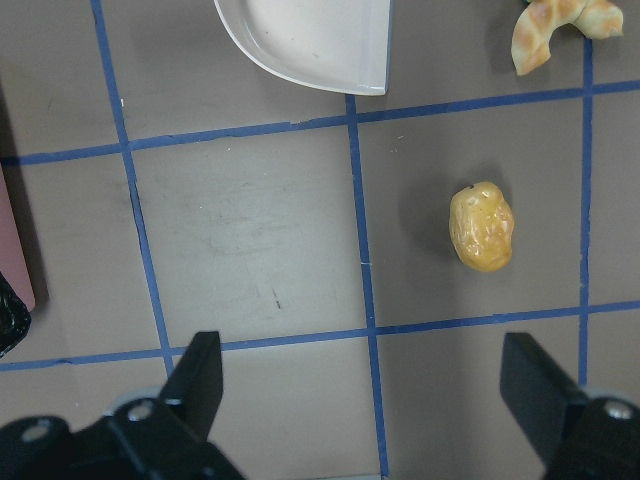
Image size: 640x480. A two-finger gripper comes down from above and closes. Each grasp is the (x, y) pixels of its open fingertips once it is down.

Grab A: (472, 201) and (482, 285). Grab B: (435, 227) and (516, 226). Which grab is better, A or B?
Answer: B

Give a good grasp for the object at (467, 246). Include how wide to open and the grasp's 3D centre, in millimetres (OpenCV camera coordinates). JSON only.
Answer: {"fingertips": [[449, 259], [503, 191]], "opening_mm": 88, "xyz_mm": [157, -13, 479]}

